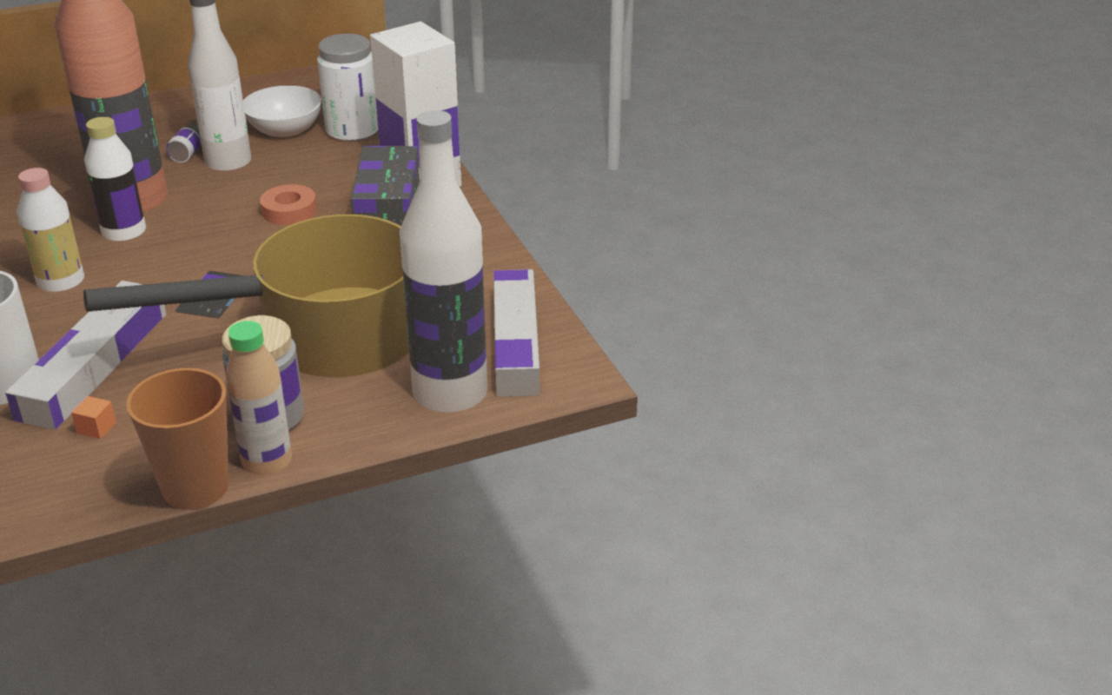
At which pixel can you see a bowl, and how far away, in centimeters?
(282, 109), 184.0 centimeters

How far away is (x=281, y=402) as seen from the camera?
1.215 metres

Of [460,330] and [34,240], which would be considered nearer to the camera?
[460,330]

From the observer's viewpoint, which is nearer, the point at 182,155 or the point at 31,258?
the point at 31,258

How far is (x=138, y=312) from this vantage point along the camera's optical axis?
1.400 metres

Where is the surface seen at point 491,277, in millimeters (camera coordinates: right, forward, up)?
(-74, 1516, 80)

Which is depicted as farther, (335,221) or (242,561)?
(242,561)

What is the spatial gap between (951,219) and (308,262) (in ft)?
6.160

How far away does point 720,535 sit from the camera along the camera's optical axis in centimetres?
213.0

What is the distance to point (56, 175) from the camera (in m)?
1.713

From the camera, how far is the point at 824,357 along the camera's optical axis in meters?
2.519

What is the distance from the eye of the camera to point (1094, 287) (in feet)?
8.907

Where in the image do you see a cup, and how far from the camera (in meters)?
(186, 446), 1.151 meters

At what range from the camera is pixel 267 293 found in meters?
1.335

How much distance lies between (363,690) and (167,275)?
69.1 cm

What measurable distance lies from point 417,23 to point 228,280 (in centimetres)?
46.6

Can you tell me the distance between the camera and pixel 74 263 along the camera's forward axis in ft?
4.892

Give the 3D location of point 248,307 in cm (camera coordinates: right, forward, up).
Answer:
(-33.9, 146.8, 4.5)

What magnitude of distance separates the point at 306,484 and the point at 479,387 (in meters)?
0.198
